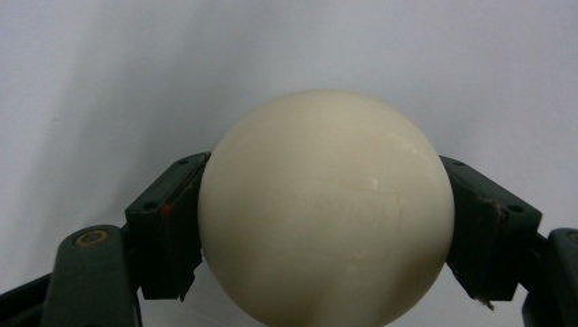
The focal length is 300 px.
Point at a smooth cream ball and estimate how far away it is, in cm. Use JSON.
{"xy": [326, 200], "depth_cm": 7.0}
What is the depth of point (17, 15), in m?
0.114
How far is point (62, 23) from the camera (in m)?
0.114
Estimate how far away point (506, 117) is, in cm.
10.9
